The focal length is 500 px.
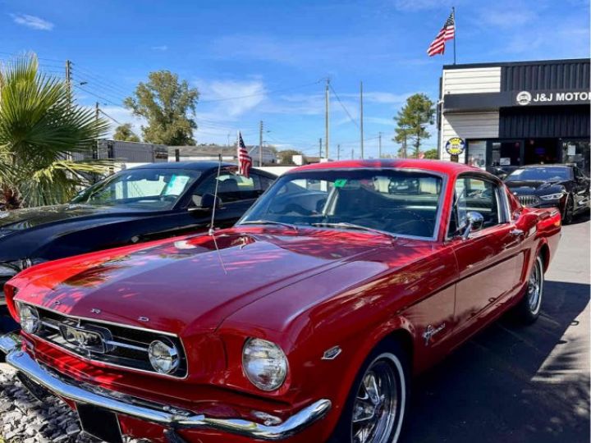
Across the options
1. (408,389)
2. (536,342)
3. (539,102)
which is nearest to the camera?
(408,389)

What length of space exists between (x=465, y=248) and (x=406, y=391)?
3.56 ft

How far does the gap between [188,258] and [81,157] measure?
5.55 meters

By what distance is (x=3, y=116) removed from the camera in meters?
6.15

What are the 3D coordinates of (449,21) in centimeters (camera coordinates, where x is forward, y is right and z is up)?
(1867, 579, 751)

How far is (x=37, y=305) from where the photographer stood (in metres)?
2.53

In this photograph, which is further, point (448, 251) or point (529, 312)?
point (529, 312)

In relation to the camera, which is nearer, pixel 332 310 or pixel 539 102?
pixel 332 310

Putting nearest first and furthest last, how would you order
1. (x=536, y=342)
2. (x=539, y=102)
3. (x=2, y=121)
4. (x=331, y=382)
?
(x=331, y=382) → (x=536, y=342) → (x=2, y=121) → (x=539, y=102)

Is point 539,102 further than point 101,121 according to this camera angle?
Yes

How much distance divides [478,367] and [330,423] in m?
2.20

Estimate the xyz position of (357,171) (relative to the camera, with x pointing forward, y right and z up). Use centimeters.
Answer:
(381, 48, 39)

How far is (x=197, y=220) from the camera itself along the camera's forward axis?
537 centimetres

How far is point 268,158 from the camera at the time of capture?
79812 mm

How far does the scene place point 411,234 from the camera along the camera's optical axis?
326 cm

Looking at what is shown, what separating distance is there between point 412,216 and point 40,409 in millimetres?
2675

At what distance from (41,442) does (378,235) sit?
2.29 m

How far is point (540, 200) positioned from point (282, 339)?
36.1 feet

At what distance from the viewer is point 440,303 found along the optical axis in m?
2.91

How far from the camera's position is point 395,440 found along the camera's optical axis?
2607 mm

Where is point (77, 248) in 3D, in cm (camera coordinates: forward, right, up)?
(419, -184, -23)

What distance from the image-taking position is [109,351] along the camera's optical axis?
88.8 inches

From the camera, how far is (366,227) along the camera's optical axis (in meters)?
3.38
